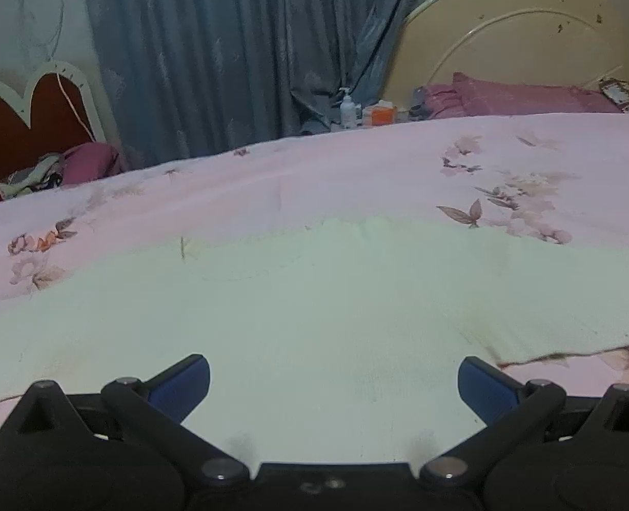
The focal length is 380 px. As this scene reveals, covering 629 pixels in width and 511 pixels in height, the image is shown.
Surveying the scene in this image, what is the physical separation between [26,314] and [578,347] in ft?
1.673

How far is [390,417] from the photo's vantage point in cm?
21.6

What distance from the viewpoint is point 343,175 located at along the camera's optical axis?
44.4 centimetres

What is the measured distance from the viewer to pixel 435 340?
0.839ft

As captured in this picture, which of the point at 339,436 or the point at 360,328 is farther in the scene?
the point at 360,328

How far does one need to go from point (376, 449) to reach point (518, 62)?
1769 mm

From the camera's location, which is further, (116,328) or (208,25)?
(208,25)

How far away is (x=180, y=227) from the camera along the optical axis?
39.8 centimetres

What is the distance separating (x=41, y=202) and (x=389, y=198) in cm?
54.9

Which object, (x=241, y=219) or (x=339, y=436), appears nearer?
(x=339, y=436)

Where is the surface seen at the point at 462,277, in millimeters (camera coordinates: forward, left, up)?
(299, -122, -17)

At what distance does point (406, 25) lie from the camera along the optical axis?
1302 mm

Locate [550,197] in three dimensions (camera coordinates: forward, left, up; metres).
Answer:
(0.376, -0.270, 0.070)

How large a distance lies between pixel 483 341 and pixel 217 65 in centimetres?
143.0

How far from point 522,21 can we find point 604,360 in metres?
1.678

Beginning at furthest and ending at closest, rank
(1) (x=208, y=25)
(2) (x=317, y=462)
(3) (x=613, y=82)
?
(3) (x=613, y=82) → (1) (x=208, y=25) → (2) (x=317, y=462)

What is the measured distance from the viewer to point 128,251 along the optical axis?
0.376 m

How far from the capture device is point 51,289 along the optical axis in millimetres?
342

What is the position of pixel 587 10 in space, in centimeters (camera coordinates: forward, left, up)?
(117.7, -126.8, 119.4)

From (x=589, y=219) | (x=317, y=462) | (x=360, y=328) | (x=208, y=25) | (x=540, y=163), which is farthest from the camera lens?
(x=208, y=25)

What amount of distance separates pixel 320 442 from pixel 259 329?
10.2cm

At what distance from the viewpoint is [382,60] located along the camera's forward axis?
135.4 cm

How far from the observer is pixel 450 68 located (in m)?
1.417
